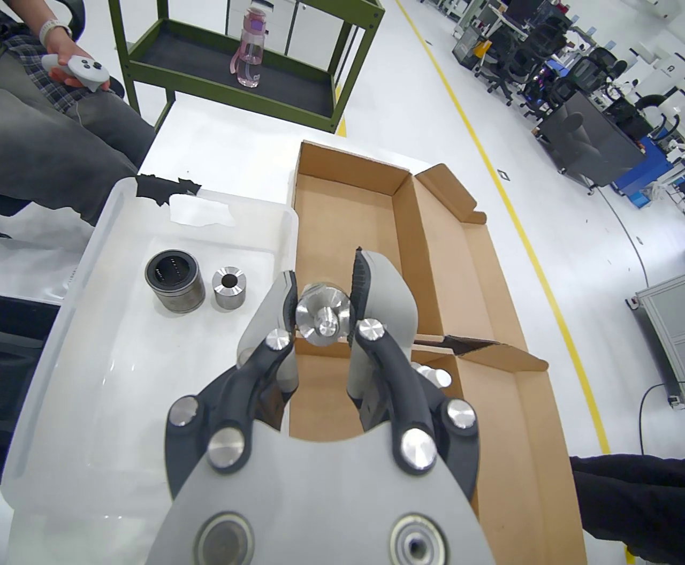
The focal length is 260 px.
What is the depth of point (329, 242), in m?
0.43
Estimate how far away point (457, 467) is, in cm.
5.9
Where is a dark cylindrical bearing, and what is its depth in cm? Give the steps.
Location: (172, 273)
Endpoints: (158, 253), (197, 307)
Span in pixels = √((197 - 158)² + (307 - 253)²) = 67 px
True span ≈ 7.8 cm
Depth = focal length × true span / span in pixels = 260 × 7.8 / 67 = 30.3 cm
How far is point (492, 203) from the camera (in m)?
1.85
